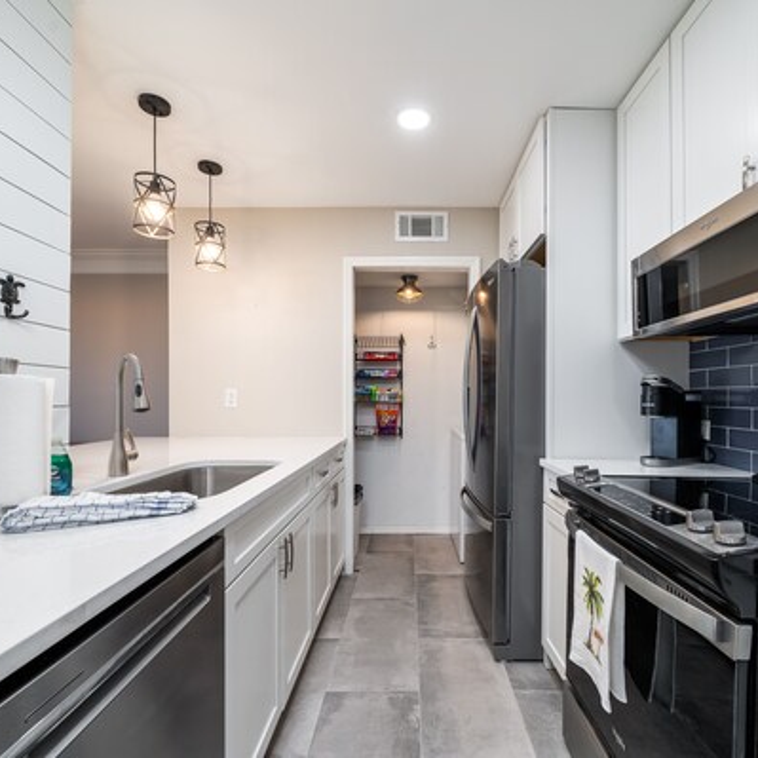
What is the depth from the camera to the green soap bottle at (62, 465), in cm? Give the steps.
Opposite edges: (61, 441), (61, 496)
True size across the view ~ 13.8 cm
Size in the image = 496 - 441 = 55 px
Focal length ~ 450 px
Depth = focal length * true size / size in the image = 450 * 13.8 / 55 = 112.9 cm
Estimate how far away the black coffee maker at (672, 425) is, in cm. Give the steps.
Opposite edges: (664, 376), (664, 464)
True size across the view ~ 34.6 cm
Size in the image = 464 - 376 = 88 px
Depth = focal length * true size / size in the image = 450 * 34.6 / 88 = 176.9 cm
